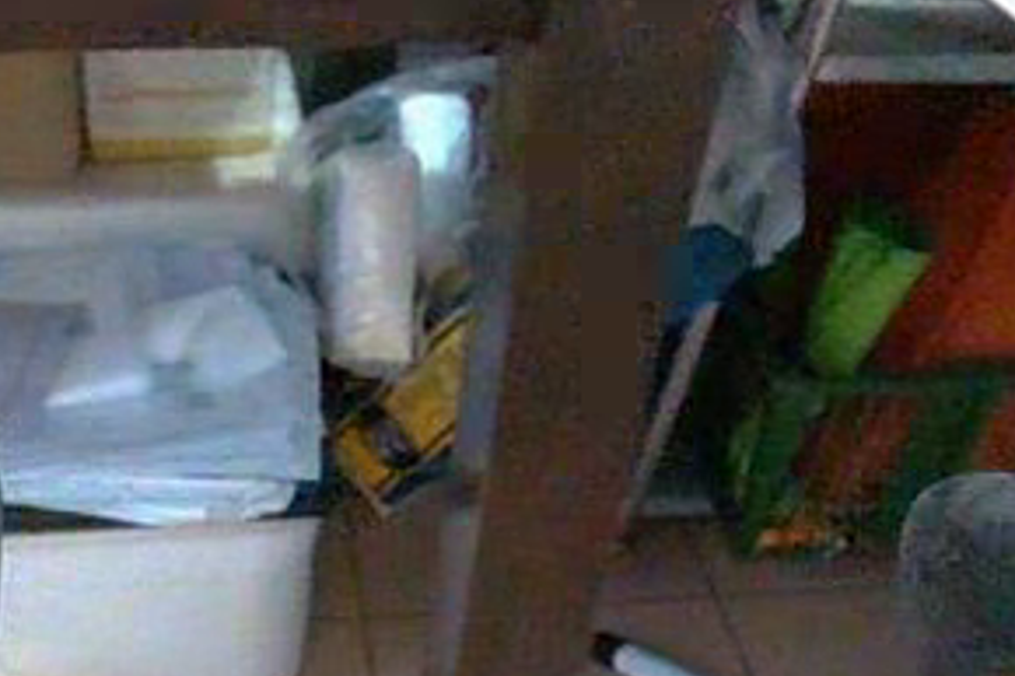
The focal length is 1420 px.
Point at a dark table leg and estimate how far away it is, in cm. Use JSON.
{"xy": [610, 99], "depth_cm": 44.6}
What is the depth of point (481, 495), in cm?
56.5
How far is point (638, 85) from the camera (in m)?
0.444
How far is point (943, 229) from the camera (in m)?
0.900
